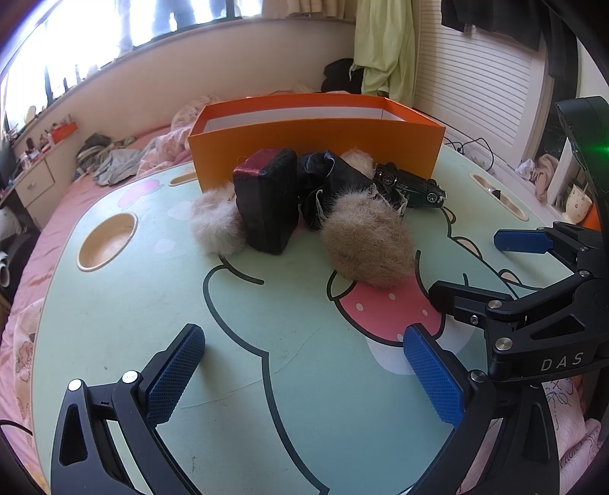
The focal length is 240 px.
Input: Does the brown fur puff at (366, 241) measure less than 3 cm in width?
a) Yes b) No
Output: b)
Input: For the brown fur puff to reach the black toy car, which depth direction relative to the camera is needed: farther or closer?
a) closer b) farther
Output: b)
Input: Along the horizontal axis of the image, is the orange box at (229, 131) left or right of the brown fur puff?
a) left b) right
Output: a)
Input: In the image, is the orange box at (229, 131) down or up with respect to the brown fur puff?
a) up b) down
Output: a)
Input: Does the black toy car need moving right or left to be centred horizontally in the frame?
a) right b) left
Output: b)
